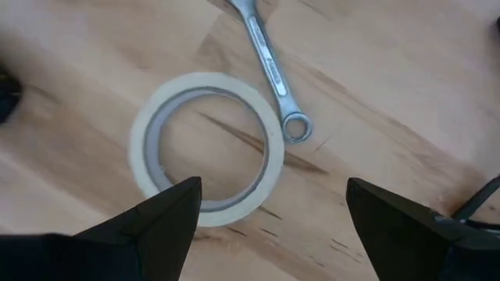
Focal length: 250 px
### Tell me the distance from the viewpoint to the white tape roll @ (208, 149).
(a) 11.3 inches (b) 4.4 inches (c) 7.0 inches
c

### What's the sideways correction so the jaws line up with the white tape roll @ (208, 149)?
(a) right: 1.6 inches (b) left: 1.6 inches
b

